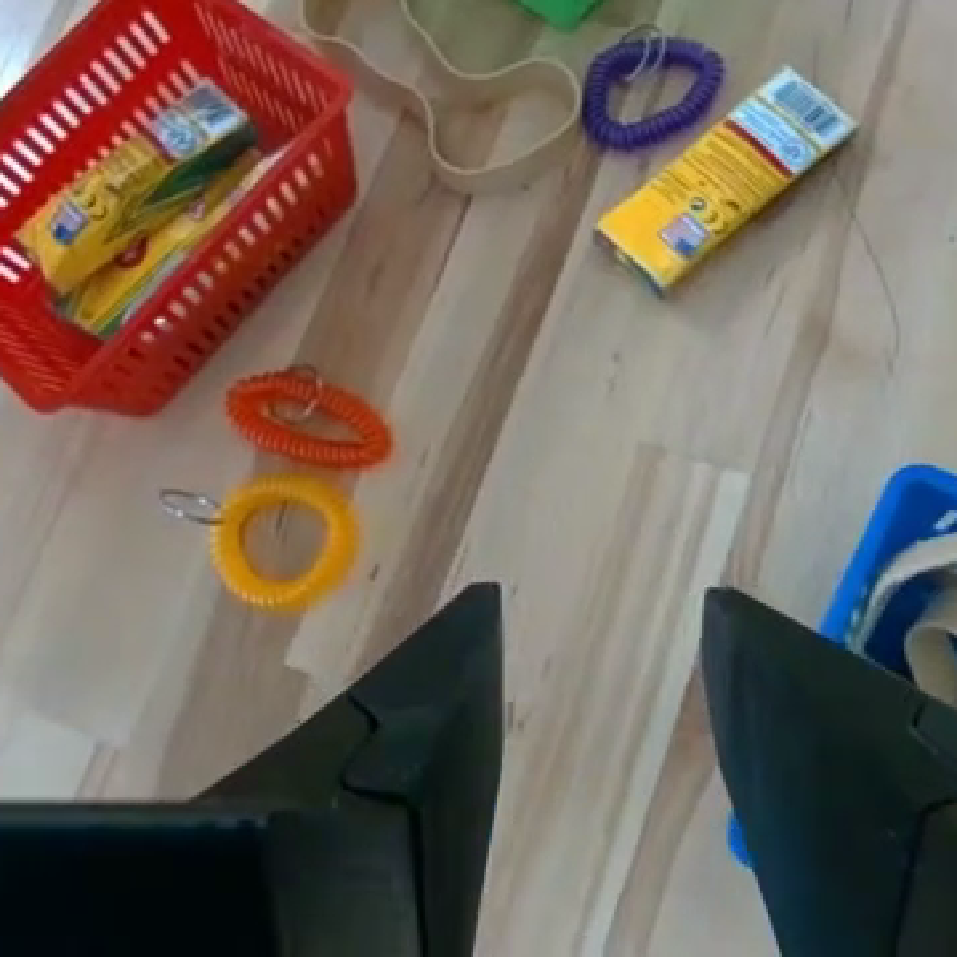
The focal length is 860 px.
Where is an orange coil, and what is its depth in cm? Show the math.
Position in the image: (312, 421)
Endpoints: (230, 390), (392, 444)
Apparent size = sqrt((392 - 230)^2 + (444 - 390)^2) = 171 px
True size: about 6.5 cm
Depth = focal length * true size / apparent size = 860 * 6.5 / 171 = 32.7 cm
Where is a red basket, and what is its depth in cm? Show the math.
Position in the image: (9, 184)
Endpoints: (21, 80), (253, 307)
Apparent size = sqrt((253 - 21)^2 + (307 - 80)^2) = 325 px
True size: about 11.8 cm
Depth = focal length * true size / apparent size = 860 * 11.8 / 325 = 31.2 cm
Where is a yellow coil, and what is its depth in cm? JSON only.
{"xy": [280, 540], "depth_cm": 31.3}
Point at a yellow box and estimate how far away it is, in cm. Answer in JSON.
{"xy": [721, 182], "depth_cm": 30.5}
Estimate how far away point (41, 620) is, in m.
0.32
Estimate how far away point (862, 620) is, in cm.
23.0
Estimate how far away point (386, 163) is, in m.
0.35
